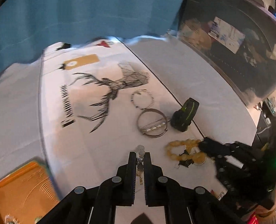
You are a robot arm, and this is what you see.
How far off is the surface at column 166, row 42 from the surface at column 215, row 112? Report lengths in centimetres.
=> 42.4 centimetres
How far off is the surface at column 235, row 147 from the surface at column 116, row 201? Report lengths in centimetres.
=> 22.0 centimetres
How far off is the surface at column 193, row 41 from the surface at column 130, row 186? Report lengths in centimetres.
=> 69.5 centimetres
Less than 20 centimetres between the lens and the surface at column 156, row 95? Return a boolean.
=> false
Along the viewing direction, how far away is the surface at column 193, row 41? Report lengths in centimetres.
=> 52.4 centimetres
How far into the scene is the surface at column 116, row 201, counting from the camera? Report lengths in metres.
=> 0.061 metres
